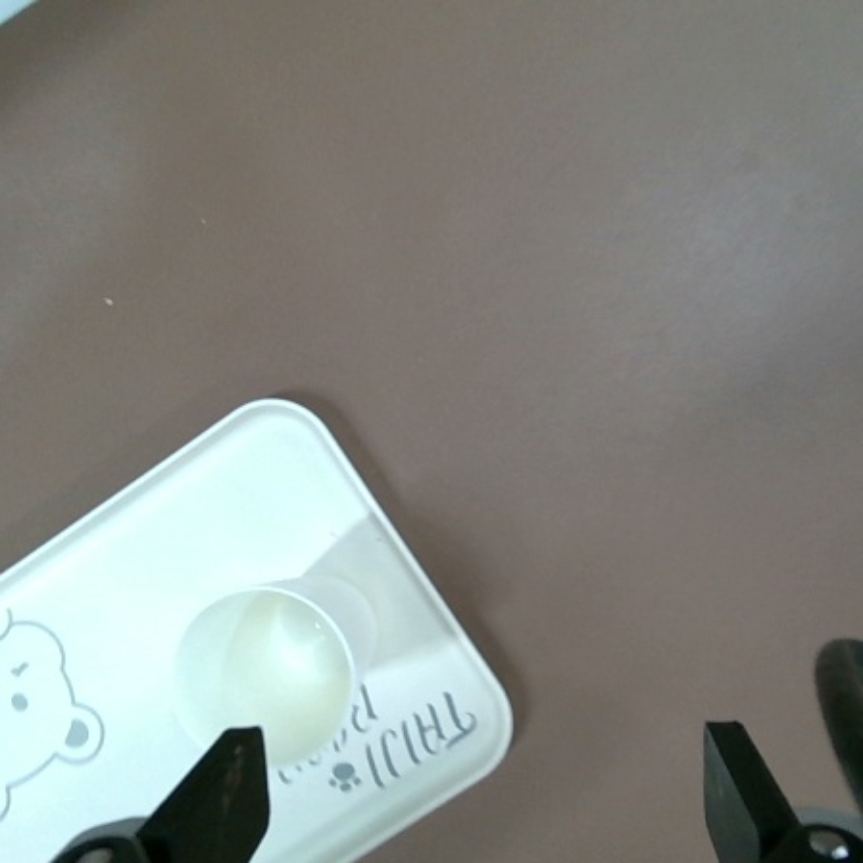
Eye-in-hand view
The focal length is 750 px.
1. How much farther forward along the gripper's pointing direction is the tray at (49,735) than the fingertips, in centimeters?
about 21.6 cm
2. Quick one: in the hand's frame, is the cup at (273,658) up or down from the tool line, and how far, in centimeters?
5.2 cm down
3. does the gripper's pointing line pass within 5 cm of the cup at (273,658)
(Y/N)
N
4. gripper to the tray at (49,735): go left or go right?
left
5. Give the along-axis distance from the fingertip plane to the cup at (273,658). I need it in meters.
about 0.179 m
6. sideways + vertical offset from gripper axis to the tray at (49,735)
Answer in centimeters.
24.3 cm left, 10.9 cm down
